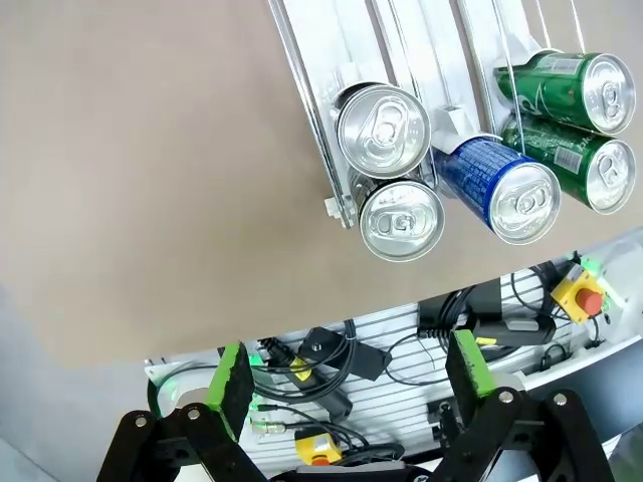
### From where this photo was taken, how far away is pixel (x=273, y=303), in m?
0.391 m

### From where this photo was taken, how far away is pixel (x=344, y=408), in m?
0.632 m

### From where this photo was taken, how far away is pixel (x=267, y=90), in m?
0.291 m

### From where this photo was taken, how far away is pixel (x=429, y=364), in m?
0.627 m

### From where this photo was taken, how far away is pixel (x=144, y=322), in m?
0.401 m

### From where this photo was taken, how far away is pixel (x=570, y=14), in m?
0.246 m

